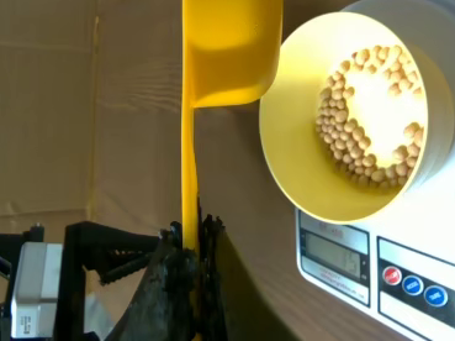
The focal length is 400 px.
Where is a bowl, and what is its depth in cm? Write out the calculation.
Pixel: (342, 32)
Edges: (302, 24), (398, 197)
Size in pixels = √((398 − 302)² + (197 − 24)²) = 198 px
Physical size ≈ 11.5 cm
Depth = focal length × physical size / size in pixels = 400 × 11.5 / 198 = 23.2 cm
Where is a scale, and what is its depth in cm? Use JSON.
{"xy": [418, 266], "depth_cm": 24.3}
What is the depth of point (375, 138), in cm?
24.7
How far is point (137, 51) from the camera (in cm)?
73.4
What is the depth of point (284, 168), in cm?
27.0
